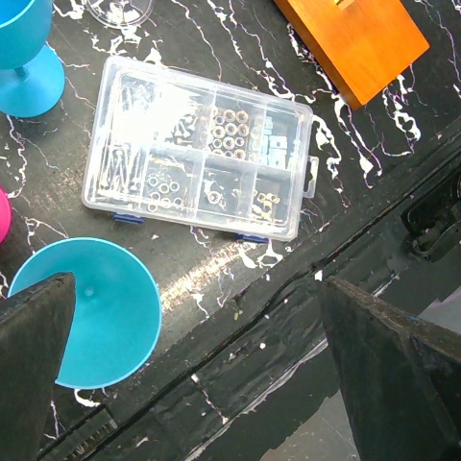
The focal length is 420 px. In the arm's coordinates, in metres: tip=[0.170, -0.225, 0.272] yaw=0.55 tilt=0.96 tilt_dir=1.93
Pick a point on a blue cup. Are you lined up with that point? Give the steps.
Blue cup: at (118, 307)
Going straight down, the gripper lands at: (155, 274)
Offset right in the picture ≈ -0.016 m
Offset up in the picture ≈ -0.024 m
Picture right, in the arm's axes = (cos(yaw), sin(yaw)) = (cos(0.55), sin(0.55)) = (0.853, 0.523)
Picture up, in the arm's axes = (-sin(yaw), cos(yaw)) = (-0.523, 0.853)
Move = offset right × picture right + offset up × picture up = -0.016 × (0.853, 0.523) + (-0.024) × (-0.523, 0.853) = (-0.001, -0.029) m
Goal = tip + move = (0.170, -0.225) + (-0.001, -0.029) = (0.169, -0.254) m
Distance to move = √((-0.001)² + (-0.029)²) = 0.029 m
Lined up (within 0.02 m)? 0.029 ≥ 0.02, so no
